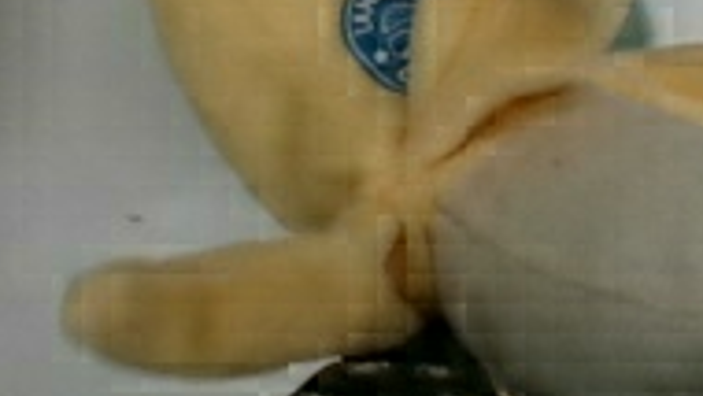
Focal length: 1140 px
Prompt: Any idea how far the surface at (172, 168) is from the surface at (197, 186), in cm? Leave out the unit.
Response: 1.2

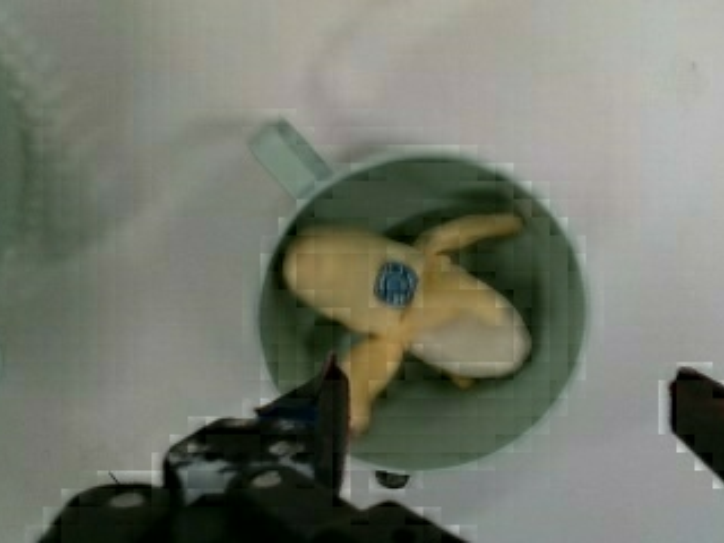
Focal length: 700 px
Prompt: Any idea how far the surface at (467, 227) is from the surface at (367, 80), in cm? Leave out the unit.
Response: 8.6

